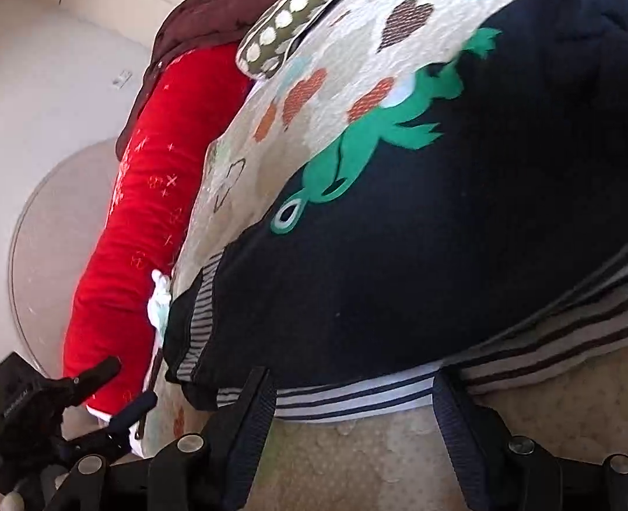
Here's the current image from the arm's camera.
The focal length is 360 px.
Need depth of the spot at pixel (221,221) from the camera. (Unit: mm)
about 485 millimetres
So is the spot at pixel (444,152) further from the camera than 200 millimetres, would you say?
no
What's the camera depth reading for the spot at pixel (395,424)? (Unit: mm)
about 128 millimetres
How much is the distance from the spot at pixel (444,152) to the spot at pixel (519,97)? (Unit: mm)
about 43 millimetres
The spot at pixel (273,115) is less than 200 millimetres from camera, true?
no
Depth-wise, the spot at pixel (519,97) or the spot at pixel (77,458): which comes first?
the spot at pixel (519,97)
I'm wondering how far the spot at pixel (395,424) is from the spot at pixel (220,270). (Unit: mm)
about 213 millimetres
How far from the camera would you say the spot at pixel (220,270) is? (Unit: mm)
about 301 millimetres
